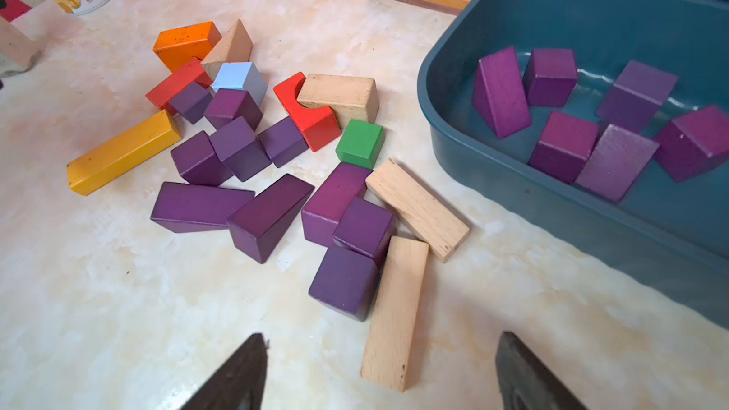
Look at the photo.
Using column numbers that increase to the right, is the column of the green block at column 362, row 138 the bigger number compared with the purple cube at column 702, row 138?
no
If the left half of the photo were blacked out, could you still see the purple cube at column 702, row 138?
yes
